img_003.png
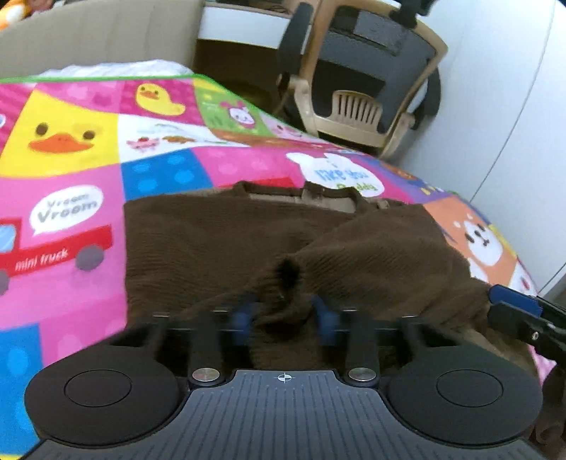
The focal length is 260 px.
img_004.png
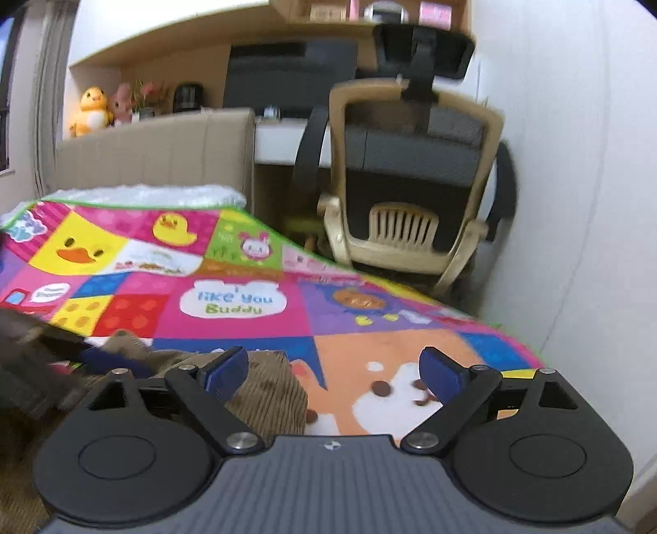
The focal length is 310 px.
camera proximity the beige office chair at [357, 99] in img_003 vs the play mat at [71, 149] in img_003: The play mat
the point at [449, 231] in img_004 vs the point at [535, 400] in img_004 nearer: The point at [535, 400] in img_004
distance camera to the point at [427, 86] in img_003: 76.0 centimetres
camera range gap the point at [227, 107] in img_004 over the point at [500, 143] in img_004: 63.3 centimetres
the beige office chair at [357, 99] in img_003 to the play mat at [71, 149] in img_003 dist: 83.2 centimetres
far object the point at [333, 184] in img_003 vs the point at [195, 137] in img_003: The point at [195, 137] in img_003
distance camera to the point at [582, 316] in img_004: 40.6 centimetres
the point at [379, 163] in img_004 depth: 80.7 centimetres
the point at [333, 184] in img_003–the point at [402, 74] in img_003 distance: 72.0 centimetres
